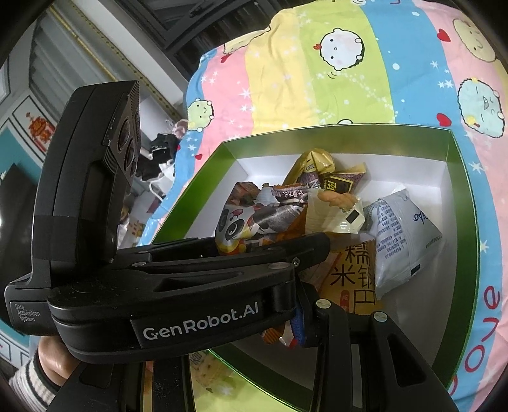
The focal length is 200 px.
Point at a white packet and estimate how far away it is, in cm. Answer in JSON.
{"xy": [408, 241], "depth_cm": 9.8}
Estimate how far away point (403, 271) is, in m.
0.099
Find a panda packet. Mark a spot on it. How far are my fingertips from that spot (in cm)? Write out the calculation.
Where the fingertips would meet: pixel (253, 270), depth: about 12.9 cm
Panda packet: pixel (251, 222), depth: about 10.0 cm
Forward = object depth - fingertip depth = 10.0 - 12.9 = -2.9 cm
Right of the fingertips: about -0.2 cm
Down from the fingertips: about -3.4 cm
Distance = sqrt(forward^2 + right^2 + down^2) = sqrt((-2.9)^2 + (-0.2)^2 + (-3.4)^2) = 4.5 cm
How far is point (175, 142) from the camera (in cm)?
47.1
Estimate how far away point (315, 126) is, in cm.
16.5
